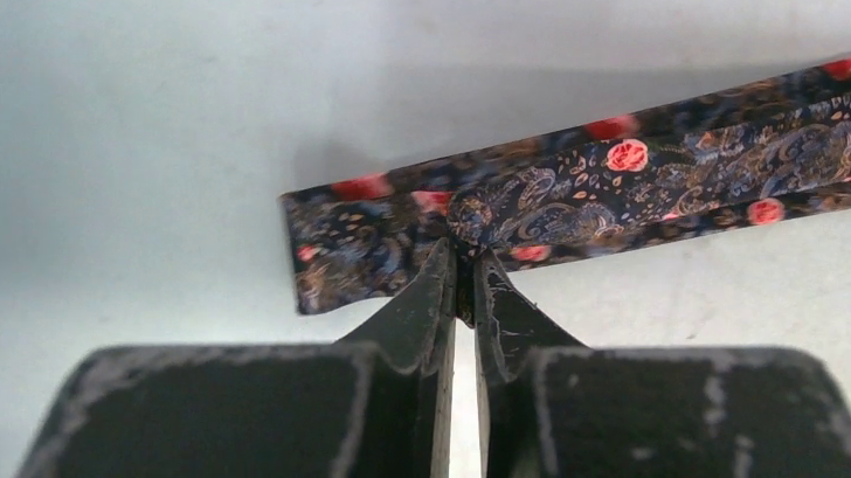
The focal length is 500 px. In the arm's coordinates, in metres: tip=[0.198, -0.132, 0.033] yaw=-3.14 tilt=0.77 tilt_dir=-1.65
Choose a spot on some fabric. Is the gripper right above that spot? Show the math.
Fabric: at (832, 138)
Where the gripper would land: (459, 239)
Offset right in the picture: about 0.123 m
Offset up in the picture: about 0.035 m
Picture right, in the arm's axes = (cos(yaw), sin(yaw)) = (cos(-3.14), sin(-3.14)) = (-1.000, -0.002)
Picture up, in the arm's axes = (-sin(yaw), cos(yaw)) = (0.002, -1.000)
Move = offset right * picture right + offset up * picture up = 0.123 * (-1.000, -0.002) + 0.035 * (0.002, -1.000) = (-0.123, -0.035) m
New position = tip + move = (0.198, -0.132) + (-0.123, -0.035) = (0.075, -0.167) m
Length of the move = sqrt((-0.123)^2 + (-0.035)^2) = 0.128 m
Lined up (within 0.02 m)? 0.128 >= 0.02, so no
